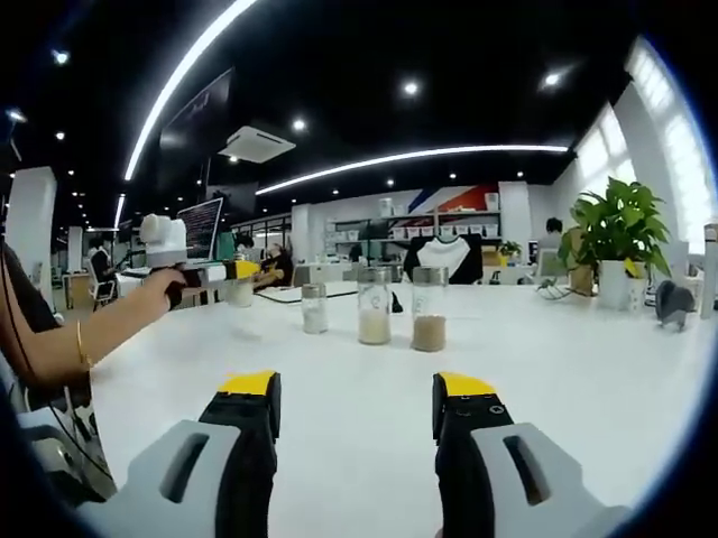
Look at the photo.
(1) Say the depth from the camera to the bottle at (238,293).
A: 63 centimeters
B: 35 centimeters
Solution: B
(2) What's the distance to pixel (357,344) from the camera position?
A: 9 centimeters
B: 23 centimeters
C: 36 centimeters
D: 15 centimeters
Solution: C
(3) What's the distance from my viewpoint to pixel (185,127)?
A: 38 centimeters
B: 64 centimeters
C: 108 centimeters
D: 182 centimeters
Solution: B
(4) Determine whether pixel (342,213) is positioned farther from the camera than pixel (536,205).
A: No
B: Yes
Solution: B
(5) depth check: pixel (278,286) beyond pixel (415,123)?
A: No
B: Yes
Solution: A
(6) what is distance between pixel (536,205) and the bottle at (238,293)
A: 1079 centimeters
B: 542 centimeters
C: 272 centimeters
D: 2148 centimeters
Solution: B
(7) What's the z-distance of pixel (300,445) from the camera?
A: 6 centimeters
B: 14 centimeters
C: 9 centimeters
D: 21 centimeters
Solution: B
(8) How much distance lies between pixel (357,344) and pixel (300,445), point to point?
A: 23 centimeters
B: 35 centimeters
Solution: A
